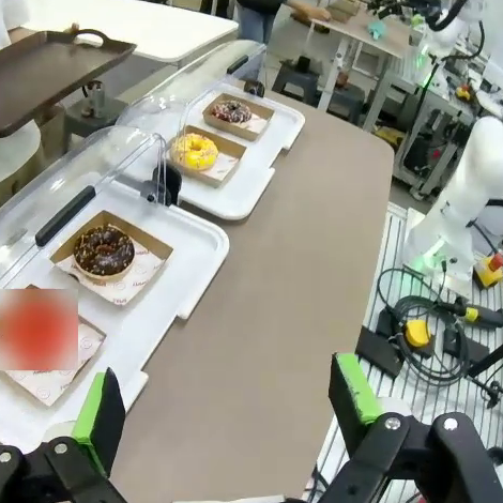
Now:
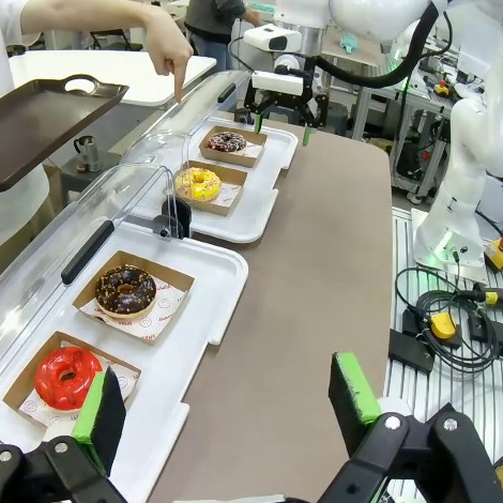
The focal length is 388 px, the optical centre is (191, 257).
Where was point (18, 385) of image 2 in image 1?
out of view
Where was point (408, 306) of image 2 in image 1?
[386, 306]
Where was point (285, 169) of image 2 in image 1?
[285, 149]
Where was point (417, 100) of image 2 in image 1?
[437, 99]
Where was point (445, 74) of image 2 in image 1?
[469, 79]
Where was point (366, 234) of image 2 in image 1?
[356, 229]
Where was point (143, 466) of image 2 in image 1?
hidden
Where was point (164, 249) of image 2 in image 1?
[149, 214]
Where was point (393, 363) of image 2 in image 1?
[361, 360]
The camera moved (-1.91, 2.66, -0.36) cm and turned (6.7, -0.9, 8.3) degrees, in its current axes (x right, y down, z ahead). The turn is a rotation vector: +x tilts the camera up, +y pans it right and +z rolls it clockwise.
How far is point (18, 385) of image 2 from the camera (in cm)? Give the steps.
In image 1: out of view, so can't triangulate
Depth by eye ~ 47.2 cm
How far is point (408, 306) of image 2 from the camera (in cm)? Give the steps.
In image 1: (386, 306)
Lens distortion: too large to triangulate
Depth by eye ~ 75.5 cm
